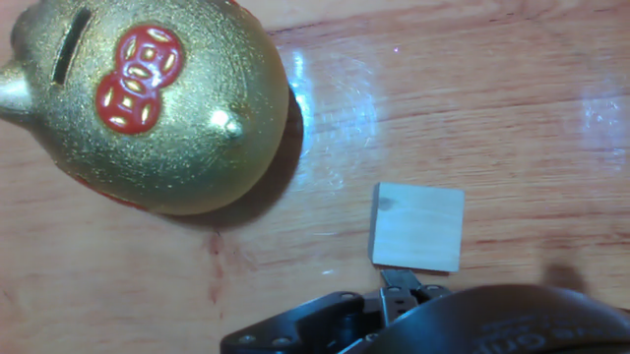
Checking the piggy bank at (x=148, y=108) against the cube at (x=416, y=228), the one with less depth is the piggy bank.
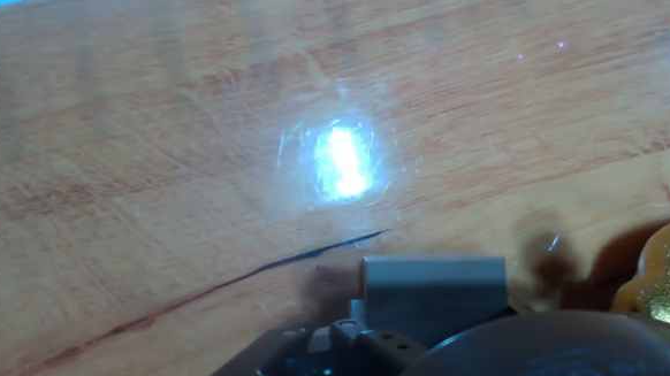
Checking pixel (x=434, y=156) against the gold piggy bank at (x=668, y=282), the one with less depth is the gold piggy bank at (x=668, y=282).
